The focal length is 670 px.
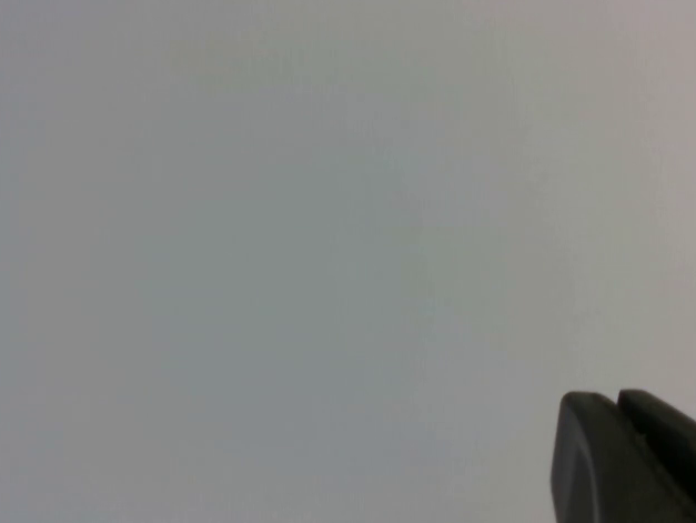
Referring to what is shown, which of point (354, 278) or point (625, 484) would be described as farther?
point (354, 278)

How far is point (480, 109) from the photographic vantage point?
399 millimetres

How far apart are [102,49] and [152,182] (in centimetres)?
8.5

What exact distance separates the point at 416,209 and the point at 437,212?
1.3 centimetres

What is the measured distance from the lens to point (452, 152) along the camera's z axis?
15.71 inches

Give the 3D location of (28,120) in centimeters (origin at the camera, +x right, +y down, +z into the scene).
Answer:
(-19.1, -8.4, 40.5)

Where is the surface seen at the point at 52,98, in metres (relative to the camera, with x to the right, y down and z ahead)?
(-0.177, -0.098, 0.405)

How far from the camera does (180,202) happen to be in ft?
1.320

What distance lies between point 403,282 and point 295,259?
66 millimetres

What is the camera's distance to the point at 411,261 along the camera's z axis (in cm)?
39.7

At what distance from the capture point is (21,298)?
0.402 meters

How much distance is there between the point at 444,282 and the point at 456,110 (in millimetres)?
102

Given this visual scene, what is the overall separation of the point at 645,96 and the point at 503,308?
0.149 meters

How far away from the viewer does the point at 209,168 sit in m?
0.402

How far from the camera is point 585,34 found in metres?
0.399

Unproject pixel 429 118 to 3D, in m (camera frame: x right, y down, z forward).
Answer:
(0.048, -0.085, 0.400)

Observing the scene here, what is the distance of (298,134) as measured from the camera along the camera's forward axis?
40.2cm

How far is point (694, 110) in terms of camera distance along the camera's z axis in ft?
1.302

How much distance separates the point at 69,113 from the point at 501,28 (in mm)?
262

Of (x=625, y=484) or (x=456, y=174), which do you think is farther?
(x=456, y=174)

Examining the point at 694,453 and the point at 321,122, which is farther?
the point at 321,122
